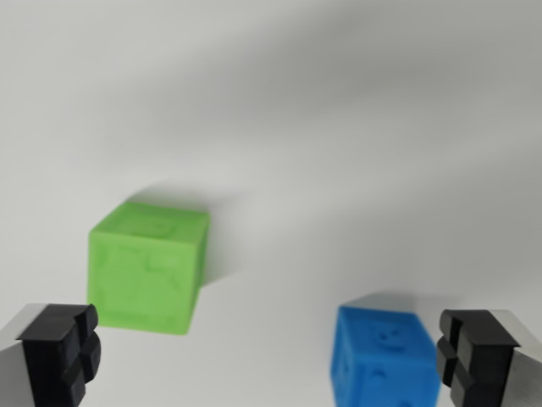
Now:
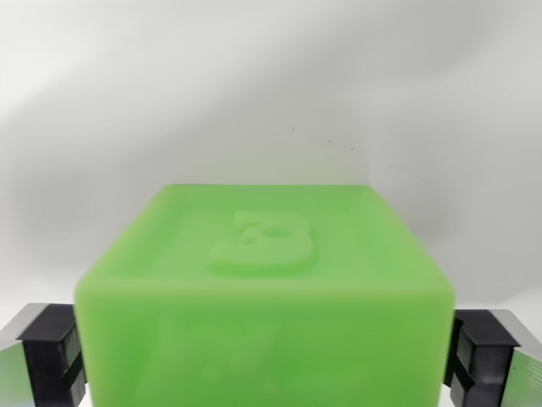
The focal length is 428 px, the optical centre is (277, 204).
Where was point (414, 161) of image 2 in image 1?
[224, 206]
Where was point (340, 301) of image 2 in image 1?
[165, 246]
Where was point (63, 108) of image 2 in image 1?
[86, 166]
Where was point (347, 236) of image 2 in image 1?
[180, 230]
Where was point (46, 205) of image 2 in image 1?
[71, 203]
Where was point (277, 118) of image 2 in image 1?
[171, 182]
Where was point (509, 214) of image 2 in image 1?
[262, 232]
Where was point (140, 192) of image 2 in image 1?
[112, 203]
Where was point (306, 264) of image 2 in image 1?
[160, 235]
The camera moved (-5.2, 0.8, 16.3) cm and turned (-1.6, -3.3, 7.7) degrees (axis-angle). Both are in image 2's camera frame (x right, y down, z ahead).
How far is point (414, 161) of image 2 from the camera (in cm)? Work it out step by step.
Same point in image 1: (224, 206)
Lens distortion: small
With the camera's turn undone = (224, 206) rotated by (1.6, 3.3, -7.7) degrees = (249, 199)
Parallax in x = 249 - 414 = -165 px
Pixels from centre = 249 - 277 = -28 px
Depth = (focal length * move right - pixels from centre * move ahead) / parallax = (428 * (-5.2) - (-28) * 16.3) / (-165) = (-2225.6 - (-456.4)) / (-165) = -1769.2 / (-165) = 10.7 cm
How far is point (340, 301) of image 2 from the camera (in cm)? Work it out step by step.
Same point in image 1: (165, 246)
Lens distortion: small
With the camera's turn undone = (165, 246) rotated by (1.6, 3.3, -7.7) degrees = (197, 246)
Parallax in x = 197 - 340 = -143 px
Pixels from centre = 197 - 277 = -80 px
Depth = (focal length * move right - pixels from centre * move ahead) / parallax = (428 * (-5.2) - (-80) * 16.3) / (-143) = (-2225.6 - (-1304)) / (-143) = -921.6 / (-143) = 6.4 cm
